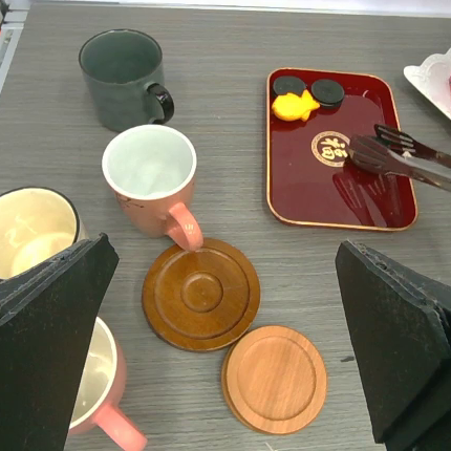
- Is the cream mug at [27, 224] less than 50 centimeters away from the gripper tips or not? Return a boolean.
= True
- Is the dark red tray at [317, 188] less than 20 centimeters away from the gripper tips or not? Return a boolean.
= False
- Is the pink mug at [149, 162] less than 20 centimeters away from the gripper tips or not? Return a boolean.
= False
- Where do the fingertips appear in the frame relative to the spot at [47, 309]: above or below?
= Above
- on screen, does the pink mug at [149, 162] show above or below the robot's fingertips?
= Above
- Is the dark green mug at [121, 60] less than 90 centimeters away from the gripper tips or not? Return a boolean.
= True
